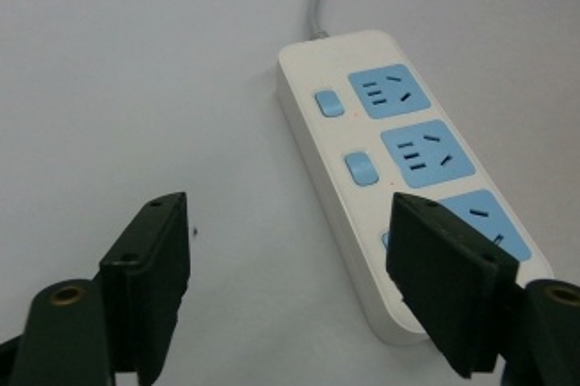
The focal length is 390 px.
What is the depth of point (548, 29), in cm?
27.9
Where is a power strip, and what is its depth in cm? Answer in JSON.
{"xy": [381, 144], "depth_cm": 18.5}
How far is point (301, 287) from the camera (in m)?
0.178
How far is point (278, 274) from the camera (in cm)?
18.1
